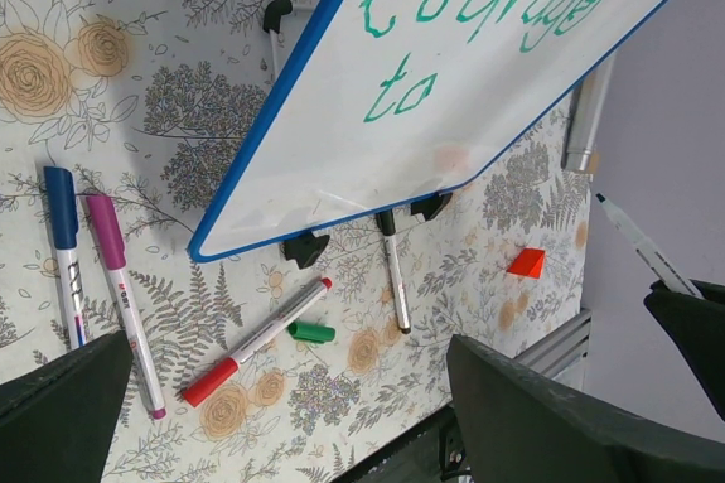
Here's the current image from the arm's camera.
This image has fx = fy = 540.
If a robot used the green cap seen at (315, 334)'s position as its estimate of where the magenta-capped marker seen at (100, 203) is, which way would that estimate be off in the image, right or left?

right

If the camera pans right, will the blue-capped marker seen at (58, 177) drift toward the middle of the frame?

no

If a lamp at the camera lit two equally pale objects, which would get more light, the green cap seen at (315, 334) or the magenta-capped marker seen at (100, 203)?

the magenta-capped marker

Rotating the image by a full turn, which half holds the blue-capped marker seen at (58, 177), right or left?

left

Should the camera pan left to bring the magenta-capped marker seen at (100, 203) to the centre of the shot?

yes

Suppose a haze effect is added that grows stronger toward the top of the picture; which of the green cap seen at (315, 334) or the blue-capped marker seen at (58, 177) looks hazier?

the blue-capped marker

